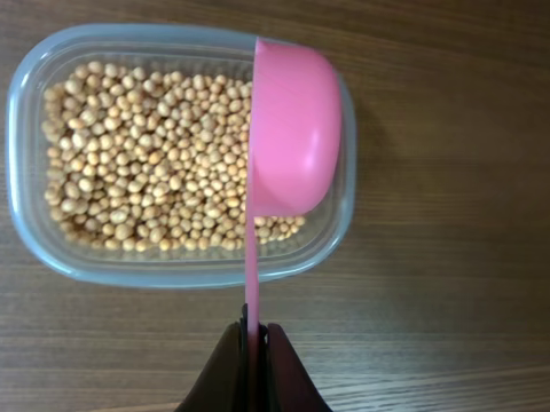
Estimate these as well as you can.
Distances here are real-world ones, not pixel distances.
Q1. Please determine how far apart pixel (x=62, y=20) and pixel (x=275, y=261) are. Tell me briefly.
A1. Roughly 19.2 centimetres in a straight line.

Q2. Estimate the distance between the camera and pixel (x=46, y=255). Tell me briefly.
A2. Close to 15.5 centimetres.

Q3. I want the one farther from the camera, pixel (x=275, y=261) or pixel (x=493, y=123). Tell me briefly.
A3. That would be pixel (x=493, y=123).

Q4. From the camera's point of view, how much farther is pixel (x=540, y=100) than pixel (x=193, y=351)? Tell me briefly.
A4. By about 6.5 centimetres.

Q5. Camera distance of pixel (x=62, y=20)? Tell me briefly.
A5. It's roughly 21.5 centimetres from the lens.

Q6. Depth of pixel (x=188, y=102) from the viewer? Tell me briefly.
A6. That's 20.2 centimetres.

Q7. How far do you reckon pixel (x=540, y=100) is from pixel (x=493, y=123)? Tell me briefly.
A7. Approximately 5.0 centimetres.

